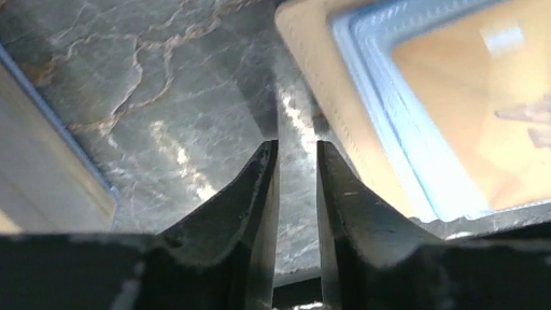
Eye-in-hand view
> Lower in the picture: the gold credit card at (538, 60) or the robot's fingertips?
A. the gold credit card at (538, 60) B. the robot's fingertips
B
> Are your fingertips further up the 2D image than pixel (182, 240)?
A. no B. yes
B
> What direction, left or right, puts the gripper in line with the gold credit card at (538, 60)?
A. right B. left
A
